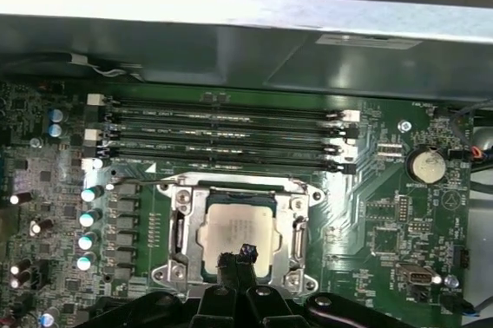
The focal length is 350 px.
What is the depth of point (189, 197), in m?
0.208
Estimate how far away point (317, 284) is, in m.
0.214
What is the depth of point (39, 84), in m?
0.216
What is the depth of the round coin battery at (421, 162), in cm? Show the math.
Physical size ≈ 2.4 cm
Endpoints: (407, 157), (446, 171)
Apparent size = √((446 − 407)² + (171 − 157)²) = 41 px
Depth = focal length × physical size / apparent size = 350 × 2.4 / 41 = 20.5 cm
